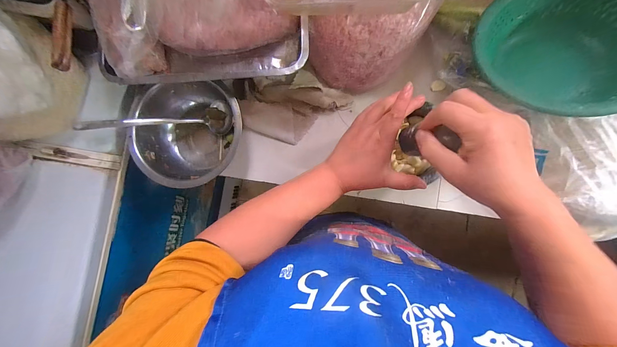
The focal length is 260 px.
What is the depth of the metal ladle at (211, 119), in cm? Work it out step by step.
Opposite edges: (78, 122), (233, 122)
Real size ≈ 31.7 cm
Size in pixels = 233 − 78 = 155 px
Depth = focal length × real size / size in pixels = 260 × 31.7 / 155 = 53.2 cm
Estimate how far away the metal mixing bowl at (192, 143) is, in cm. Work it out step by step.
Opposite edges: (128, 134), (241, 134)
Real size ≈ 23.2 cm
Size in pixels = 241 − 128 = 113 px
Depth = focal length × real size / size in pixels = 260 × 23.2 / 113 = 53.4 cm
